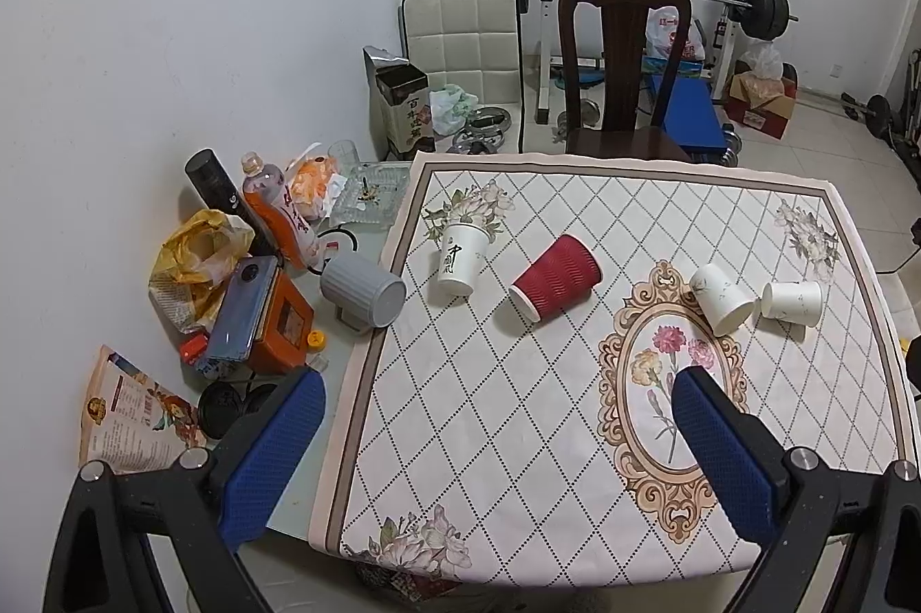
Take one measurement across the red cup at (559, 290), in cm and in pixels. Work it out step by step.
Physical size ≈ 8.6 cm
Edges: (533, 262), (575, 306)
Size in pixels = √((575 − 533)² + (306 − 262)²) = 61 px
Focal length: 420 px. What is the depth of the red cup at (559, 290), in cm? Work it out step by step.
Distance from the camera = focal length × physical size / size in pixels = 420 × 8.6 / 61 = 59.2 cm
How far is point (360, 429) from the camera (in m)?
0.497
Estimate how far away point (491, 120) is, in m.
1.371
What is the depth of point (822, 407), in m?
0.443
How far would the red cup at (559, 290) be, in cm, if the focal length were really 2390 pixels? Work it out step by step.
Distance from the camera = focal length × physical size / size in pixels = 2390 × 8.6 / 61 = 337.0 cm
